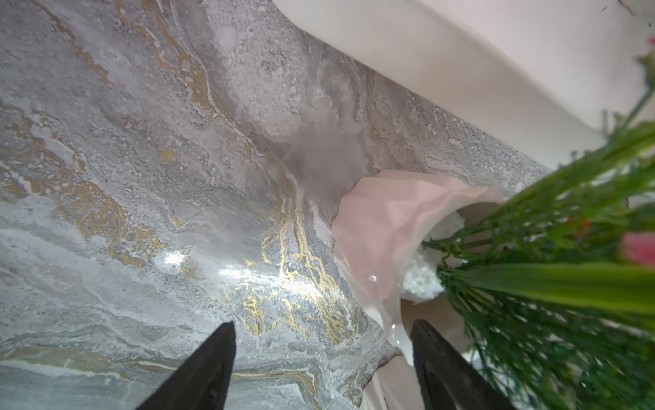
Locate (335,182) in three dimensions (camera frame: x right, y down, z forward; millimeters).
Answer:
(7, -13, 167)

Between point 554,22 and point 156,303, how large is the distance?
355 millimetres

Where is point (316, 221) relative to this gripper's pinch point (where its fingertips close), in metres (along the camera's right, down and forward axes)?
(-0.007, -0.037, 0.073)

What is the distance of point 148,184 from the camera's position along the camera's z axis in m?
0.140

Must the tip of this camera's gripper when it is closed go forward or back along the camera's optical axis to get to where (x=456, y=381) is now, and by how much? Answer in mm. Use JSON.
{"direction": "back", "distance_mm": 29}

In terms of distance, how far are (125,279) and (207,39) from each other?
0.148m

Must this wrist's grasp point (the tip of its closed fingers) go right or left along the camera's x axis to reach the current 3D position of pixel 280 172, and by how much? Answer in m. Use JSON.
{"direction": "left", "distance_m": 0.030}

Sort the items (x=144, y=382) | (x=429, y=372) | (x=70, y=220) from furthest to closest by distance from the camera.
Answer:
(x=144, y=382), (x=70, y=220), (x=429, y=372)

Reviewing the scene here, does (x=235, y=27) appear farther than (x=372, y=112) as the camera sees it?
No

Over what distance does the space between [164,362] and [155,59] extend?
18.4 cm

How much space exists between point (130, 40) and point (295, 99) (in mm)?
94

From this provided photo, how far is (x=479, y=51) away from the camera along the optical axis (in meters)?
0.171

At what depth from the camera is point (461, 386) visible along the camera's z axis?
0.209 feet

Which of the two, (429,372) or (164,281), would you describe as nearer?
(429,372)

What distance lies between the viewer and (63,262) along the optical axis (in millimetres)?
137

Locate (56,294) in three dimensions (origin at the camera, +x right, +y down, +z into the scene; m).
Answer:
(-0.162, 0.053, 0.138)

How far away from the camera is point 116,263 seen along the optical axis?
0.143 meters

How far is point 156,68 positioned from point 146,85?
0.011m

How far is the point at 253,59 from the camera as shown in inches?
5.57

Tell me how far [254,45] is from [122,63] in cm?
7.3

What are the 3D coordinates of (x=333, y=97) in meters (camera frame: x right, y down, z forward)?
(0.006, -0.066, 0.156)

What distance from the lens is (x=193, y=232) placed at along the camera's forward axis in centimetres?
15.0

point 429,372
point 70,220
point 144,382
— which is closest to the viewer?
point 429,372

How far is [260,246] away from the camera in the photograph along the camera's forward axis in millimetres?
162

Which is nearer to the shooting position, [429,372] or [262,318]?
[429,372]

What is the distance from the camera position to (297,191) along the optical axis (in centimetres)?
16.2

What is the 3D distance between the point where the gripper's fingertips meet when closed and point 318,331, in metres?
0.101
